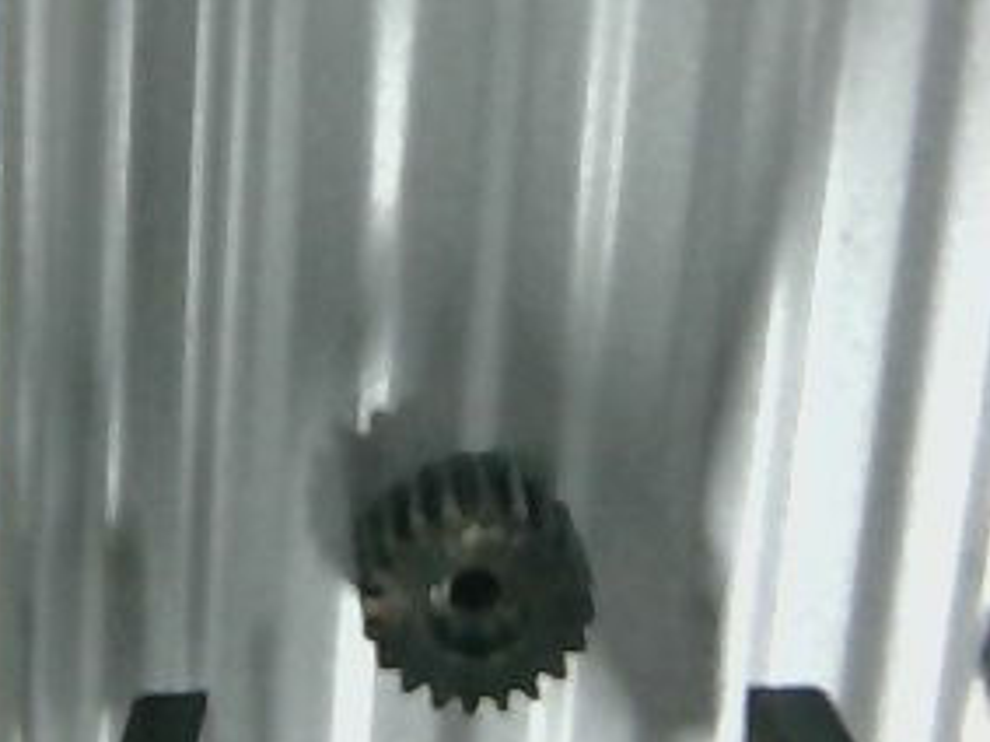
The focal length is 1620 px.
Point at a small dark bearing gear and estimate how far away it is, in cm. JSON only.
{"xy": [470, 551], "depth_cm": 14.7}
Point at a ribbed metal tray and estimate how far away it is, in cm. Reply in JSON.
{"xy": [827, 68], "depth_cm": 15.0}
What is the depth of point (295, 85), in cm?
15.0
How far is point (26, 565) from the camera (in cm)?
15.4
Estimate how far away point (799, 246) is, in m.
0.154
